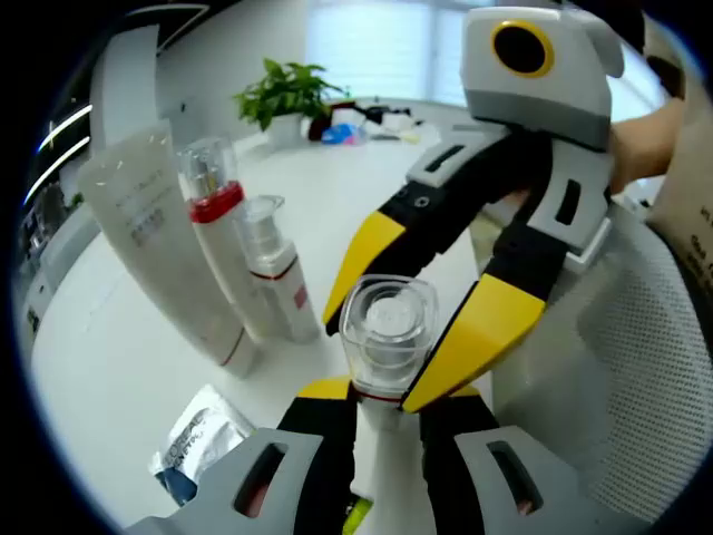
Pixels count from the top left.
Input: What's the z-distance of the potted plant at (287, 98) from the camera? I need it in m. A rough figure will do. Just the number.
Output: 0.57
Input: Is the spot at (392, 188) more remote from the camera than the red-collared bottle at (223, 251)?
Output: yes
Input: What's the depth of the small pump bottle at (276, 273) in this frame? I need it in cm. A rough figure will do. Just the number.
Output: 13
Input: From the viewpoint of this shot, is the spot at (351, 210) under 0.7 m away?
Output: yes
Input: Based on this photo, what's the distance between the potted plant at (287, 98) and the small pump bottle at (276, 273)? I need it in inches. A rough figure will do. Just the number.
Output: 30
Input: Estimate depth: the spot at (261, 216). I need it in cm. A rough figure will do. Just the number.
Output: 11
